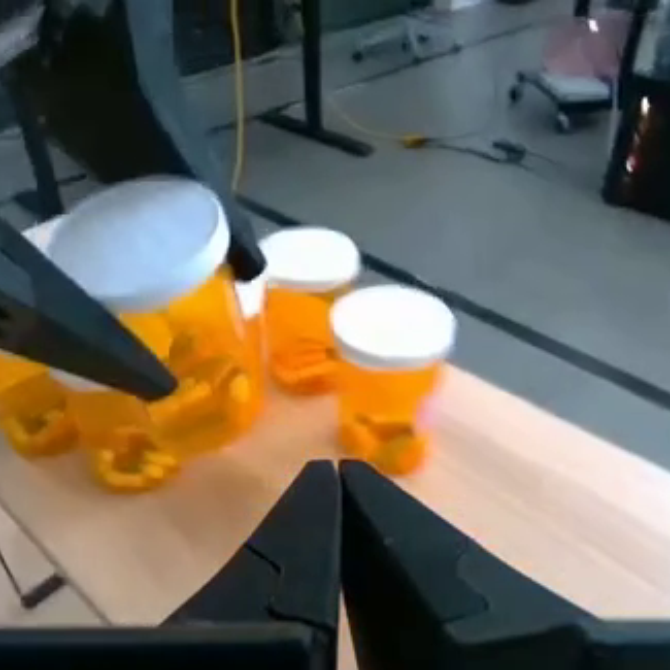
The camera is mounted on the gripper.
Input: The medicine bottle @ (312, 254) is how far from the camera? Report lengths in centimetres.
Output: around 29.3 centimetres
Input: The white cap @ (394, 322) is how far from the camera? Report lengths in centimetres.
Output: around 25.2 centimetres
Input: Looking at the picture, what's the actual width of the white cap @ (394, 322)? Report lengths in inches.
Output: around 1.8 inches
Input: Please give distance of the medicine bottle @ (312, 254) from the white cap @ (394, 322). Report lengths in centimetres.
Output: around 6.0 centimetres
